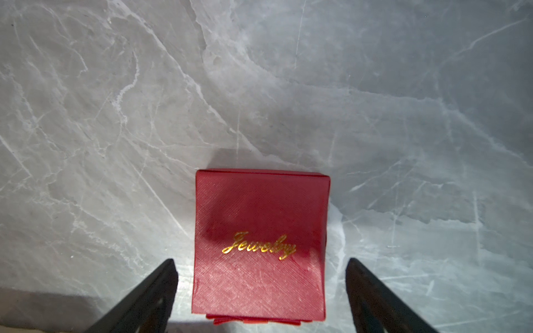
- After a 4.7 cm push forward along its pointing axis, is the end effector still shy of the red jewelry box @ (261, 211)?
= nope
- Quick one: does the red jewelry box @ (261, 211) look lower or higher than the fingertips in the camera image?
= higher
